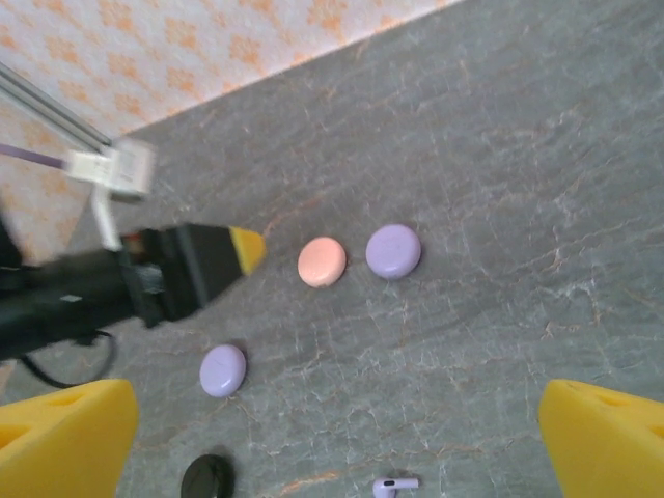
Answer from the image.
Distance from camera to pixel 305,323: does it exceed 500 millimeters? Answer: no
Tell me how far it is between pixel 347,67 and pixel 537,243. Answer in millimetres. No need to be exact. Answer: 348 millimeters
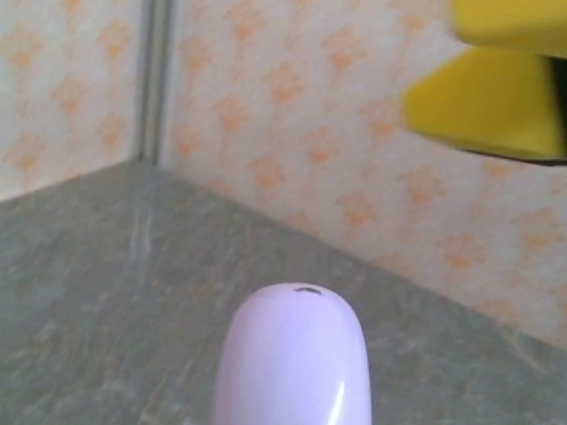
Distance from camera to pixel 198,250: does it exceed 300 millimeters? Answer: yes
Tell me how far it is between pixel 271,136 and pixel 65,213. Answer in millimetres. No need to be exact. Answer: 283 millimeters
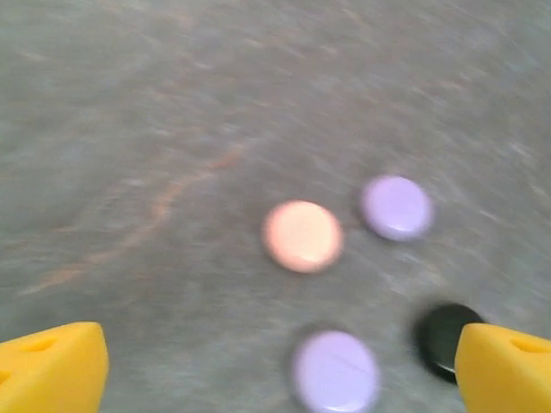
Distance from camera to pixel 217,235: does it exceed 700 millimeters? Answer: no
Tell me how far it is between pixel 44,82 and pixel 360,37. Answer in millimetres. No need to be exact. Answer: 290 millimeters
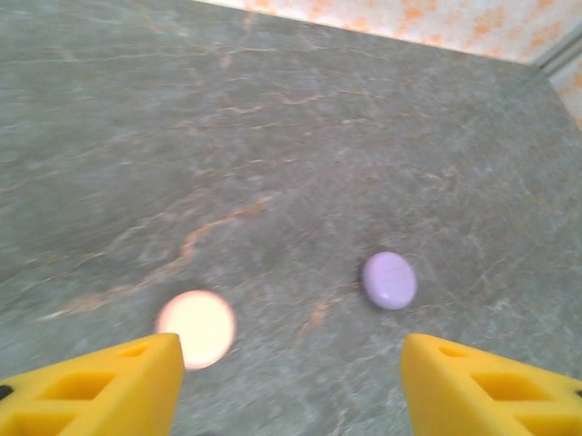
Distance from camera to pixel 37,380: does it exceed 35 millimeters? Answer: yes
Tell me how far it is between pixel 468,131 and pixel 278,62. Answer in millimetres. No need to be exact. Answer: 265 millimeters
